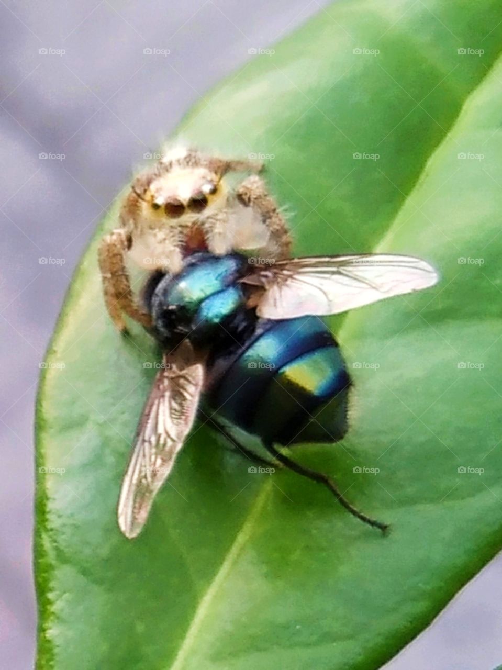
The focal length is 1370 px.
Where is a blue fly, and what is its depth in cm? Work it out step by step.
Location: (255, 356)
Endpoints: (118, 509), (391, 255)
Apparent span = sqrt((391 - 118)**2 + (509 - 255)**2) = 373 px
True span ~ 1.3 cm
Distance from the camera = focal length * true span / apparent span = 1370 * 1.3 / 373 = 4.8 cm
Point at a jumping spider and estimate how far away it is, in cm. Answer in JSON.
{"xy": [187, 222], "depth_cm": 5.2}
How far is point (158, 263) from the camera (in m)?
0.051
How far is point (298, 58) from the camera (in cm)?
5.2
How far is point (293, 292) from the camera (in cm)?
4.8
